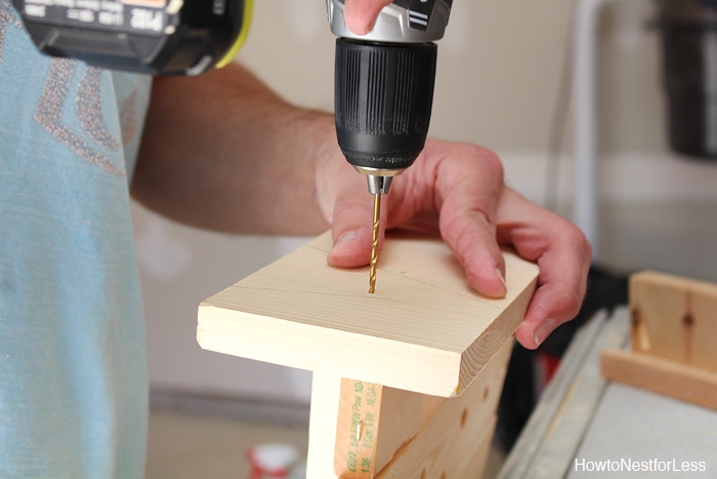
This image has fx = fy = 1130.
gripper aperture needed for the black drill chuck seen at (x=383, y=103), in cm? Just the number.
4.1
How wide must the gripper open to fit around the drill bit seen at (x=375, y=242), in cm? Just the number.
0.3
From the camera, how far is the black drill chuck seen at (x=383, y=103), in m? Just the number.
0.479
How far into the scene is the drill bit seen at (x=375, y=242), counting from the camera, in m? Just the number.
0.540
